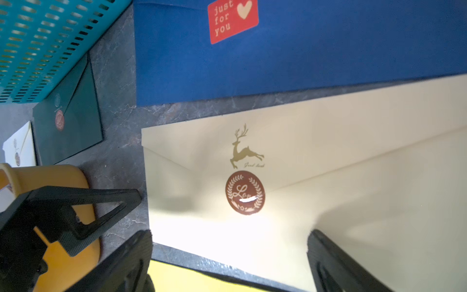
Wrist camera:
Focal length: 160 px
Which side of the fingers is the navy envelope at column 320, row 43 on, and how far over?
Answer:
50 mm to the right
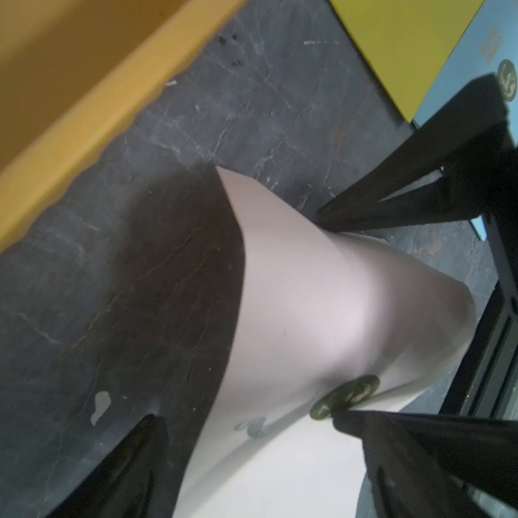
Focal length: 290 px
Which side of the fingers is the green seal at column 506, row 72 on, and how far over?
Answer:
194 mm to the right
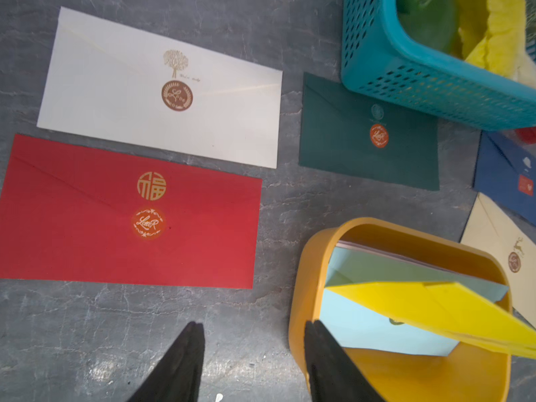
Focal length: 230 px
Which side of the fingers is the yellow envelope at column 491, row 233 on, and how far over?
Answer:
363 mm to the right
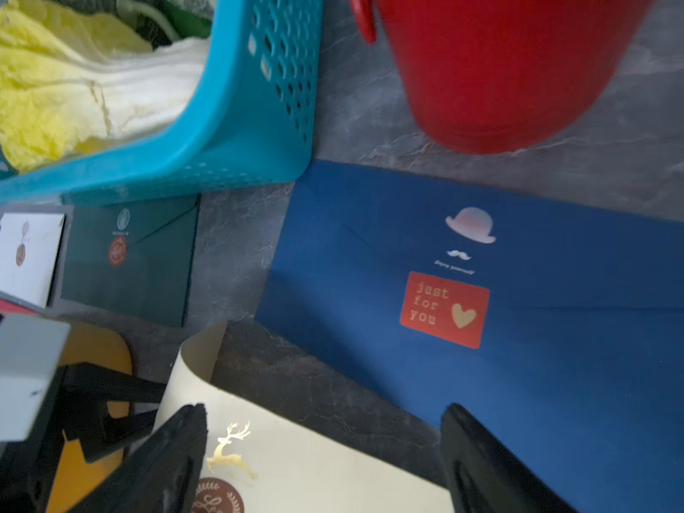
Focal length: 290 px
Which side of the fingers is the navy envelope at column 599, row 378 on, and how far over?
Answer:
109 mm to the right
